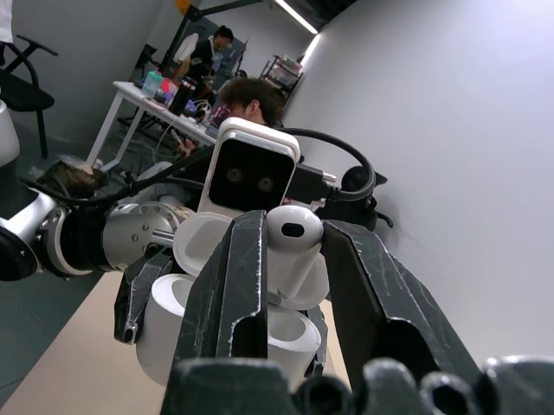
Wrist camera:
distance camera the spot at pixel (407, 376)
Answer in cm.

Around 5.0 cm.

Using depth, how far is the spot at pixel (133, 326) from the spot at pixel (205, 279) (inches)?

Around 2.2 in.

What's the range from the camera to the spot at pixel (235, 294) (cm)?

Around 6.1 cm.

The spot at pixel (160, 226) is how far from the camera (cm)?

Around 26.0 cm.

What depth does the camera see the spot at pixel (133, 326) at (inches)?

Around 4.2 in.

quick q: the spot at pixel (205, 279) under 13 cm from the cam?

Yes.

